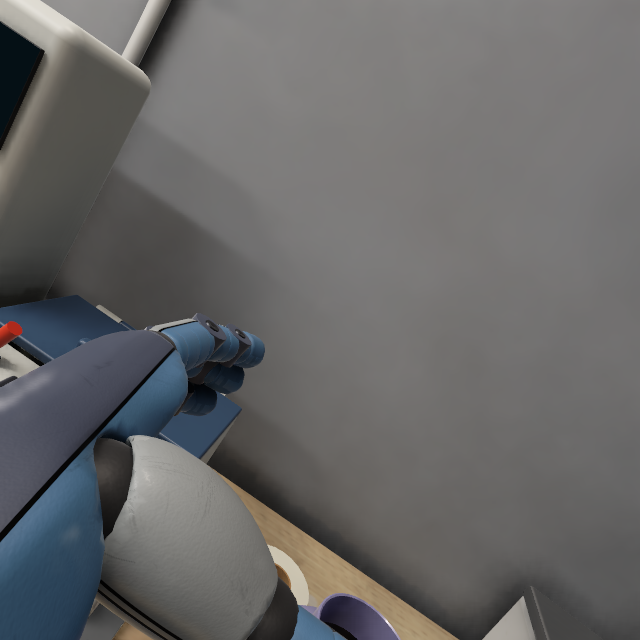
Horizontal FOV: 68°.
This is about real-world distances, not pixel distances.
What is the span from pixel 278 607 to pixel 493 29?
48.2 centimetres

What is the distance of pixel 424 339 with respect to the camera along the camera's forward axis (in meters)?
0.471

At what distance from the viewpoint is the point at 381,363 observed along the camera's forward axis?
1.579 feet

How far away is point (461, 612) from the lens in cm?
51.4

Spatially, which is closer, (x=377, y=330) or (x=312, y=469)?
(x=377, y=330)

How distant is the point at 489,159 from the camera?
436 mm

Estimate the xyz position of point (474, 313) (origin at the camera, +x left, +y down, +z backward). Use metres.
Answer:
(-0.151, -0.006, -0.460)

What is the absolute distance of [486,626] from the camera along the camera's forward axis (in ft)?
1.683

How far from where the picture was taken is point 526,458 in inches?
18.76

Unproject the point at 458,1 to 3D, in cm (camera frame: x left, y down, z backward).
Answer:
(-12.3, -28.2, -41.8)

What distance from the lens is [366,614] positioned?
0.233 metres

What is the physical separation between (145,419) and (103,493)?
21 millimetres

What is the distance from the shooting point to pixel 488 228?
1.462 ft

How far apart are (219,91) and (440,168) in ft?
0.742

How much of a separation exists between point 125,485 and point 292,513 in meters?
0.488

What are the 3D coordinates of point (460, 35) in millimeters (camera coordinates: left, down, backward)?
(-126, -254, -422)

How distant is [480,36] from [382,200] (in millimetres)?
164

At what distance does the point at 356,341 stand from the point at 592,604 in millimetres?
370

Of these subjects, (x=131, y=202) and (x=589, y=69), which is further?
(x=131, y=202)

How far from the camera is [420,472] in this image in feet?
1.622
